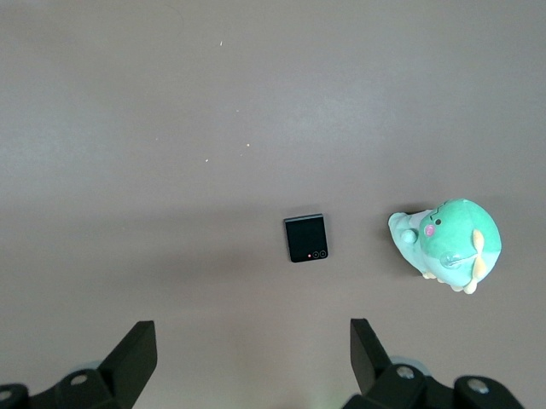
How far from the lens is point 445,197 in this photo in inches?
23.84

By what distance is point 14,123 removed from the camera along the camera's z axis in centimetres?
59.8

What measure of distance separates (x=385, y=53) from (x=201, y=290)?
0.548m

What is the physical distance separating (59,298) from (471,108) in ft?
2.806

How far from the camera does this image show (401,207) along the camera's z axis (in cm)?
61.0

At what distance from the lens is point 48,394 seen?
0.345 ft

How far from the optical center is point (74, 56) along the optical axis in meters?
0.579

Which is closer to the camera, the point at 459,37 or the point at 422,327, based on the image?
the point at 459,37

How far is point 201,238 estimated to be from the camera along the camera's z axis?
62.4cm

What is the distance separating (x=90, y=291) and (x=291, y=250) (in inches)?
15.81

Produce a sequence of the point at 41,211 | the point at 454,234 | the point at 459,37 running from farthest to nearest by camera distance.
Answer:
the point at 41,211
the point at 459,37
the point at 454,234

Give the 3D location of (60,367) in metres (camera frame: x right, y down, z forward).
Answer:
(-0.437, 0.331, 0.668)

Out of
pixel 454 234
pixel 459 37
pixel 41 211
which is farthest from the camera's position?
pixel 41 211

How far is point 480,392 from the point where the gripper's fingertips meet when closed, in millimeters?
100

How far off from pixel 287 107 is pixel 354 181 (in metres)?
0.181

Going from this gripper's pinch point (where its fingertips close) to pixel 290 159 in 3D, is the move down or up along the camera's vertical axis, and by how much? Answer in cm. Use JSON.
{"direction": "up", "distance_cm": 14.3}

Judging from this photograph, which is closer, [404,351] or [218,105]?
[218,105]

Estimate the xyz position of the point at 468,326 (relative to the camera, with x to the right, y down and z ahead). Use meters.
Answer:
(0.380, 0.238, 0.641)

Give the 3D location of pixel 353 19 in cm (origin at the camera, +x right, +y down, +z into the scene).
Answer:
(13.5, -32.1, 56.3)

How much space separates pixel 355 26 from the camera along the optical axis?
0.565 m

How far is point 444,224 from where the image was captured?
457mm

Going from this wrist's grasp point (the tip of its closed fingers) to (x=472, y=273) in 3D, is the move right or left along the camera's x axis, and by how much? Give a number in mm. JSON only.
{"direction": "right", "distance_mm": 279}

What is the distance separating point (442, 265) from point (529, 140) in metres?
0.325

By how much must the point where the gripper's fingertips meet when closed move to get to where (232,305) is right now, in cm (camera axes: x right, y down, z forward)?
(-7.2, 13.5, 47.9)

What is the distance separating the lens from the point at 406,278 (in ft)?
2.064

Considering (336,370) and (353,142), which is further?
(336,370)

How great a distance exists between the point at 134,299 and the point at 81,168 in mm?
269
